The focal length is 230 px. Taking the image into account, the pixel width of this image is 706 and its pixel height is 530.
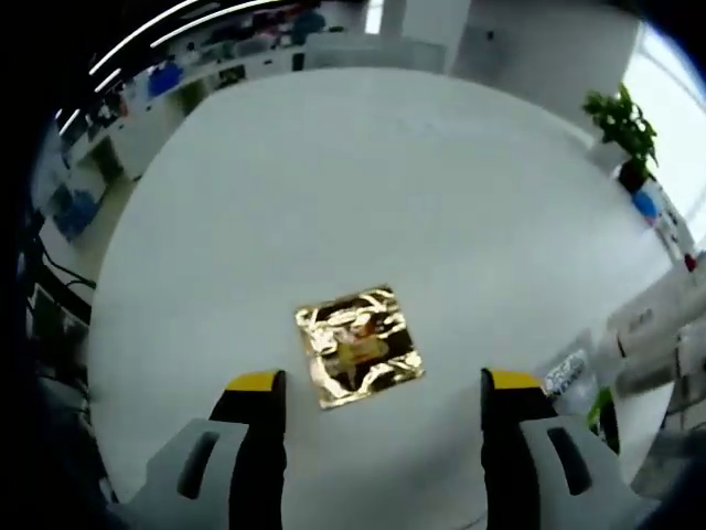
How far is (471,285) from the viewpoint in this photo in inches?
6.38

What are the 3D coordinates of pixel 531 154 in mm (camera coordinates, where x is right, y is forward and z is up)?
(286, 321, 216)

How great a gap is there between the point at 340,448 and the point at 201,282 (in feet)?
0.49

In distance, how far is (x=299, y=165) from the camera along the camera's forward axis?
21.8 centimetres

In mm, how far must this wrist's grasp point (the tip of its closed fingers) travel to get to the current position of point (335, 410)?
35

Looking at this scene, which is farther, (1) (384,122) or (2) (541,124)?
(2) (541,124)

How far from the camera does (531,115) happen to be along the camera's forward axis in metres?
0.54

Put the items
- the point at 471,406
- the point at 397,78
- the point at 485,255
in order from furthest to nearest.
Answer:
the point at 397,78 → the point at 485,255 → the point at 471,406

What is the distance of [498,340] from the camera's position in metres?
0.14

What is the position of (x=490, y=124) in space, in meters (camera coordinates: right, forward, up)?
(0.231, 0.363, 0.297)

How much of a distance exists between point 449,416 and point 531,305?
0.11m

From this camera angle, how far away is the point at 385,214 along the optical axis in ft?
0.62

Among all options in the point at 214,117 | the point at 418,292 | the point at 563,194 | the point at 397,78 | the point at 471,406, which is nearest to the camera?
the point at 471,406

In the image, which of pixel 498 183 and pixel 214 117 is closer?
pixel 498 183

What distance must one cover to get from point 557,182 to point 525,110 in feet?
1.85

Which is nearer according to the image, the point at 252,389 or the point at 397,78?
the point at 252,389

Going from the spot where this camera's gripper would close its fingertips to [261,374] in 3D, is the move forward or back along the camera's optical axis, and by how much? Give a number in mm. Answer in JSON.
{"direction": "back", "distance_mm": 29}

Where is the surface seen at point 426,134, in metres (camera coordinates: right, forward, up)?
(0.070, 0.282, 0.192)

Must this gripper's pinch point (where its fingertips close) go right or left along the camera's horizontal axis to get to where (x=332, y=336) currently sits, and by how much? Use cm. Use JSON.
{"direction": "left", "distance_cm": 2.3}

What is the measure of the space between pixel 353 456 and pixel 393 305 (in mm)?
97

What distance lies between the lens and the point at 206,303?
134 mm

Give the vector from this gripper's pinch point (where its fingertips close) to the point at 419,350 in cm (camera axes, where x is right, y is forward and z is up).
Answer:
(2.9, 1.0, 0.3)

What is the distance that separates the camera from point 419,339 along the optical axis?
0.14m

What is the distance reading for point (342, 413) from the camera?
0.11m

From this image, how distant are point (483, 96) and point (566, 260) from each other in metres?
0.65

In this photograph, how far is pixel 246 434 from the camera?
57 mm

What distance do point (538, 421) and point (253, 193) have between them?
25.2 cm
